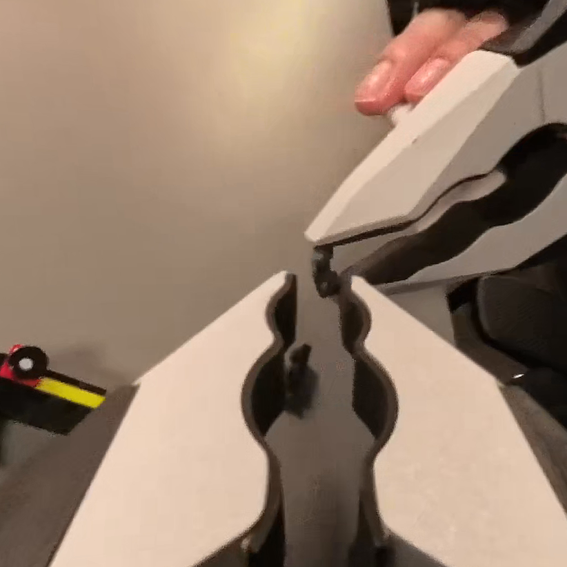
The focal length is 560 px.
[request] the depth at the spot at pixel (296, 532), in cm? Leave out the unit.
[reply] 16.4
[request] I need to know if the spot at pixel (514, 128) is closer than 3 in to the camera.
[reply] nope
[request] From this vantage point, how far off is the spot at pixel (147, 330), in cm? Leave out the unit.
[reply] 17.9
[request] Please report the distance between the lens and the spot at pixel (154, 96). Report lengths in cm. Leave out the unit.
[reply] 24.3
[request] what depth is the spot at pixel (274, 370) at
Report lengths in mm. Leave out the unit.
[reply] 101
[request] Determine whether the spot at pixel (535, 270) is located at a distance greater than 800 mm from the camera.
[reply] yep
